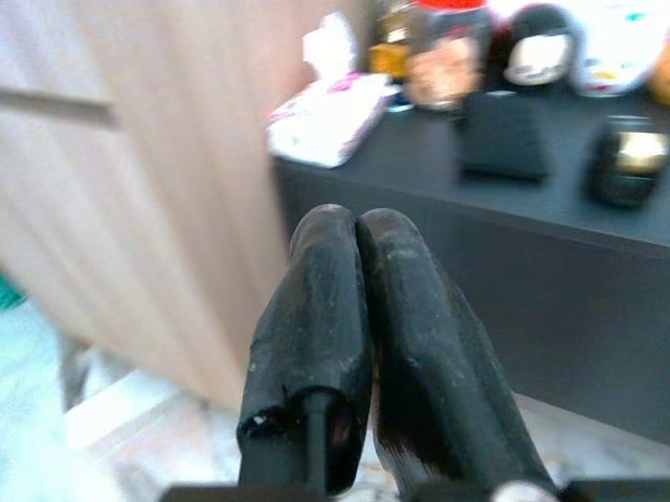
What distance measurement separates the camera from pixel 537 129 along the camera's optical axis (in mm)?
528

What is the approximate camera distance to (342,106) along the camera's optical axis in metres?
0.533

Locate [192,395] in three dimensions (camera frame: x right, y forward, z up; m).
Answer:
(-0.311, 0.928, -0.338)

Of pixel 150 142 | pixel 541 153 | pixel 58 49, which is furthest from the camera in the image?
pixel 541 153

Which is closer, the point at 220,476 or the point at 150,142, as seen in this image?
the point at 150,142

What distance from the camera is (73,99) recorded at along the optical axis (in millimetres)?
365

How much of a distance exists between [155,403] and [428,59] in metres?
0.866

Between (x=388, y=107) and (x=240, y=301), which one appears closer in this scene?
(x=240, y=301)

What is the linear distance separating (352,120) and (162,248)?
27.2cm

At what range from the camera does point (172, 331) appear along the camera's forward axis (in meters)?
0.618

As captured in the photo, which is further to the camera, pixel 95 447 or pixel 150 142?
pixel 95 447

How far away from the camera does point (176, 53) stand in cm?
38.4

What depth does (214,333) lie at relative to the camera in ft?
1.837

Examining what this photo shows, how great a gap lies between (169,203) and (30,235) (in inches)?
13.17

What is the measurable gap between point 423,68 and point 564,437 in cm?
72.3

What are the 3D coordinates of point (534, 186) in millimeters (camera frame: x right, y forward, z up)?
(226, 478, 62)

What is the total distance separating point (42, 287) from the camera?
0.761 m

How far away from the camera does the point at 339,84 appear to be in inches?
21.81

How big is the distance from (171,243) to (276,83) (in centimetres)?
23.7

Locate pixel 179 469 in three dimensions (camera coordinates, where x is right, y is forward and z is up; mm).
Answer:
(-299, 817, -440)

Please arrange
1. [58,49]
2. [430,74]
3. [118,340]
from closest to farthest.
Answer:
[58,49], [430,74], [118,340]

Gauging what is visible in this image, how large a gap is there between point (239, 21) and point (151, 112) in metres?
0.150

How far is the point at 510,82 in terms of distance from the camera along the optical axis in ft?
2.133
